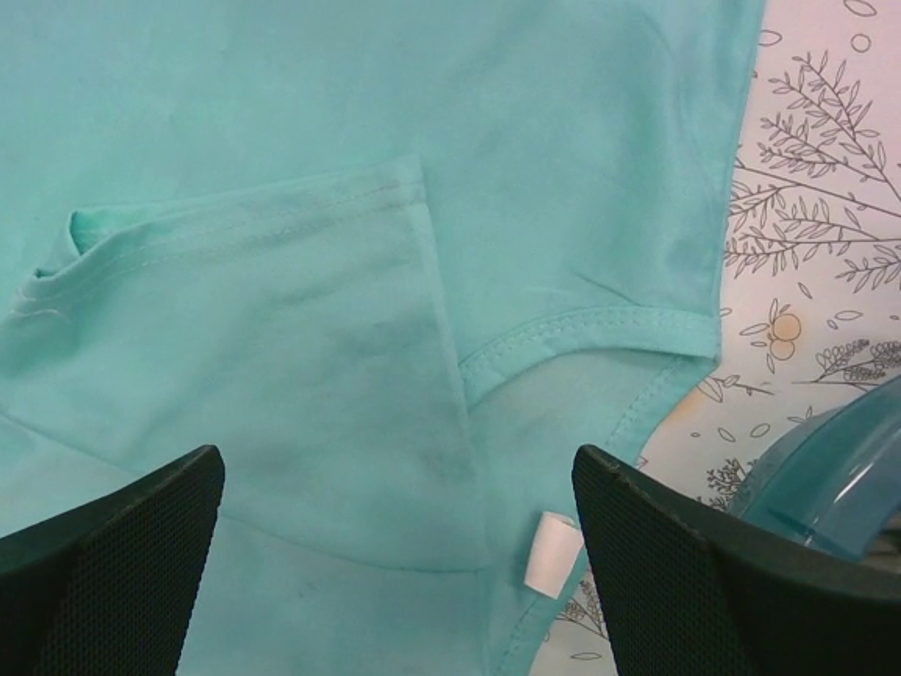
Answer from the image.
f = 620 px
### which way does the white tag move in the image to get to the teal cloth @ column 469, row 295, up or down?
up

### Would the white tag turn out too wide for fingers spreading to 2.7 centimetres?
no

